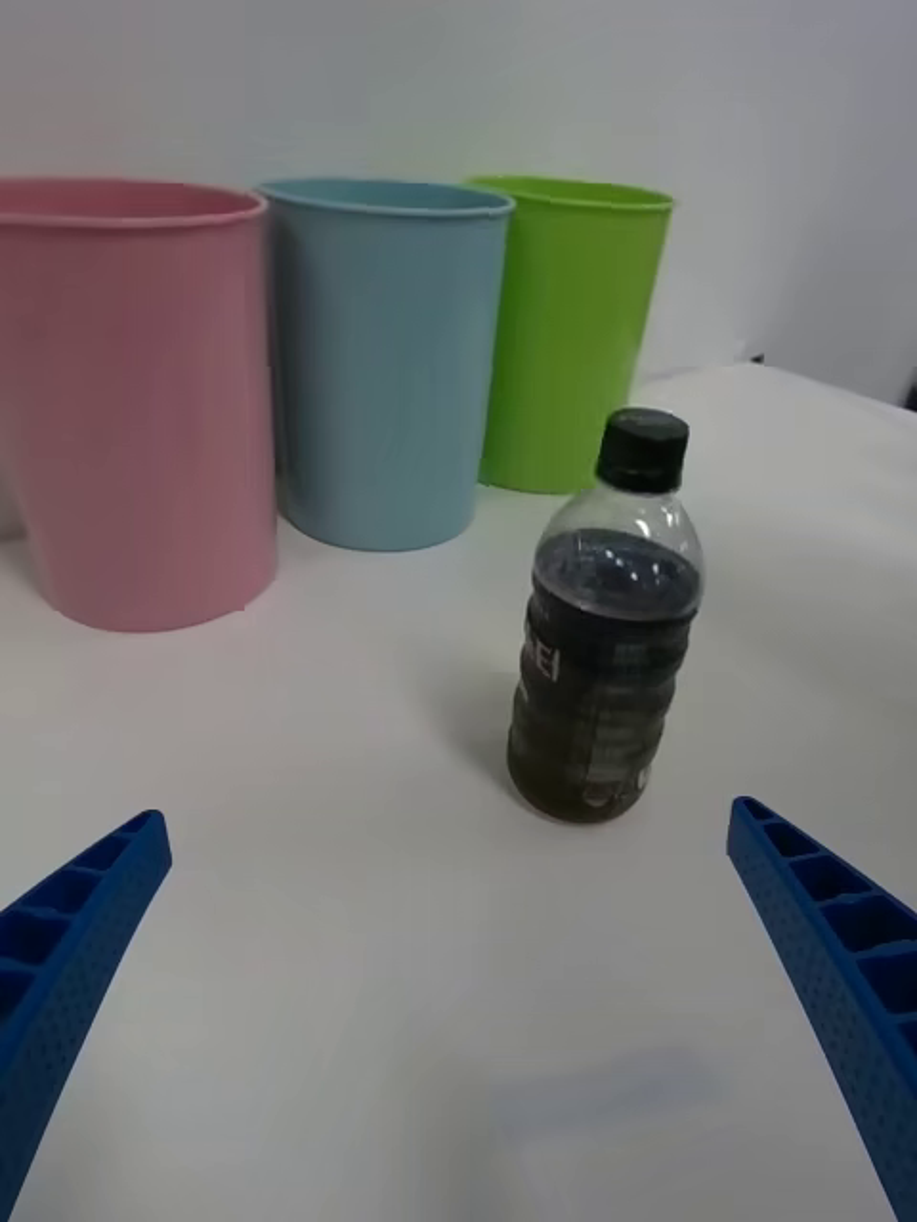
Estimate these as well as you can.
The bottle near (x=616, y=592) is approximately 6.3 centimetres in width.
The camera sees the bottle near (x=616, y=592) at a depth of 27.9 centimetres.
